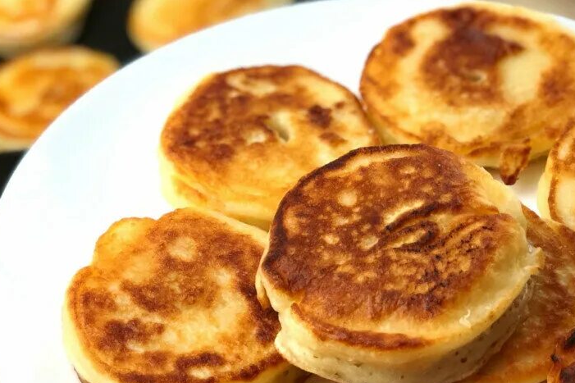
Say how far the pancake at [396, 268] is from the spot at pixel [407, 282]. 0.6 cm
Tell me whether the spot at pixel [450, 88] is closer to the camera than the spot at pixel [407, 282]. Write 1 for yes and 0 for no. 0
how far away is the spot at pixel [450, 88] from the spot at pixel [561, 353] 13.2 cm
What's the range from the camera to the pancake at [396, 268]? 50.3 cm
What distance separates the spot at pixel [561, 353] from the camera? 50.2 cm
